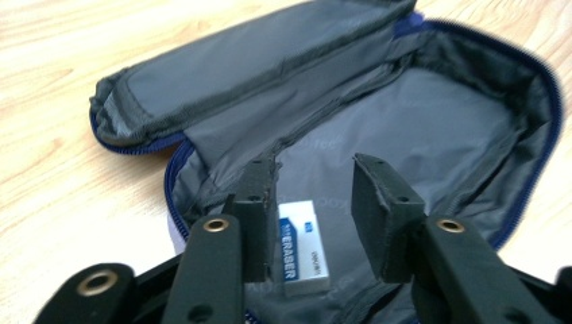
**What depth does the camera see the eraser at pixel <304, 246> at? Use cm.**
It's roughly 13.4 cm from the lens.

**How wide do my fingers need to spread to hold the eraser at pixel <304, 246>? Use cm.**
Roughly 1.9 cm.

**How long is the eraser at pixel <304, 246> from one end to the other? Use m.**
Around 0.041 m long.

